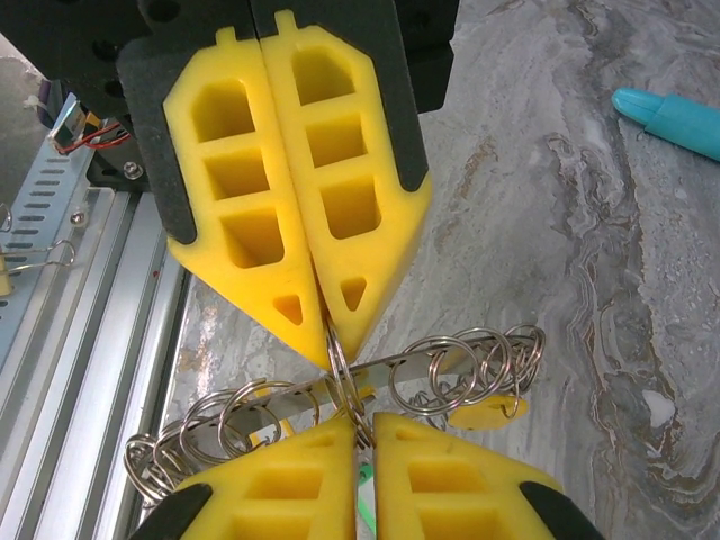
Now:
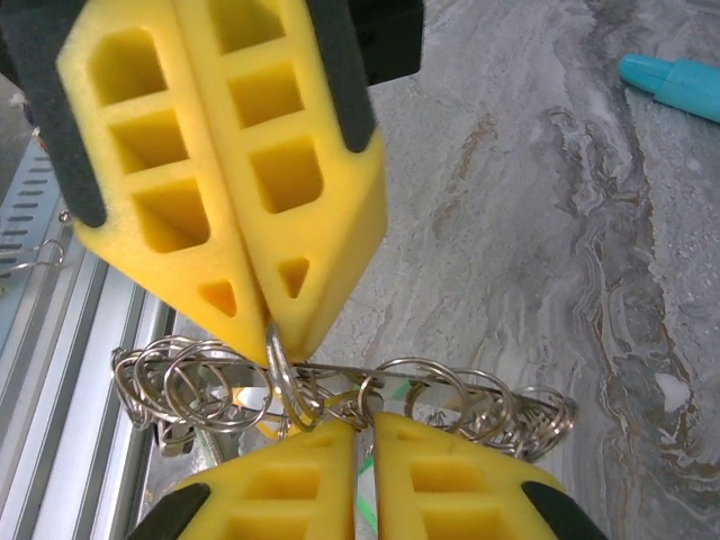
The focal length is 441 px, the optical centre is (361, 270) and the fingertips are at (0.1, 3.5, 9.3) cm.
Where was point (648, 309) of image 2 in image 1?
[637, 329]
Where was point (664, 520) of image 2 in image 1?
[648, 530]
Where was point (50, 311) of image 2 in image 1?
[59, 309]
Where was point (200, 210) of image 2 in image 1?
[276, 234]
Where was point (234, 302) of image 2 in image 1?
[301, 312]
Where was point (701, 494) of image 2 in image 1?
[683, 506]
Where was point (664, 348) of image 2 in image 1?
[651, 366]
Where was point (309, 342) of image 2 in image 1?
[359, 348]
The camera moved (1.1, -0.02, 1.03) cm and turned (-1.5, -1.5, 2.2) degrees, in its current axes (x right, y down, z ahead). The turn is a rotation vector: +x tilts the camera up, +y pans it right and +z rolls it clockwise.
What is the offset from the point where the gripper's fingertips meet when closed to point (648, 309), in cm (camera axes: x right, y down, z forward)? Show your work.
Same point in image 1: (637, 329)
Lens distortion: small
With the camera's turn undone = (637, 329) rotated by (1.5, 1.5, -2.2) degrees = (654, 307)
Shift in x = 654 − 648 = 6 px, too small to triangulate
Depth by eye ≈ 27.1 cm
Right of the camera ≈ 17.9 cm
Down from the camera ≈ 2.5 cm
Offset = (right, down, depth) − fingertips = (17.9, 2.5, 27.1) − (0.1, 3.5, 9.3) = (17.8, -1.0, 17.8) cm
Between the fingers? no
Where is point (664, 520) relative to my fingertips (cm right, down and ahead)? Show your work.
Same point in image 1: (648, 530)
Lens distortion: small
With the camera's turn undone = (648, 530) rotated by (1.5, 1.5, -2.2) degrees = (670, 508)
Shift in y = 508 − 520 = -12 px
Pixels from centre = 508 − 270 = 238 px
Depth = (focal length × move down − pixels from centre × move ahead) ÷ shift = (441 × (-0.02) − 238 × 1.03) ÷ (-12) = (-8.82 − 245.14) ÷ (-12) = -253.96 ÷ (-12) = 21.2 cm
Right of the camera ≈ 14.7 cm
Down from the camera ≈ 12.2 cm
Offset = (right, down, depth) − fingertips = (14.7, 12.2, 21.2) − (0.1, 3.5, 9.3) = (14.6, 8.7, 11.9) cm
Between the fingers? no
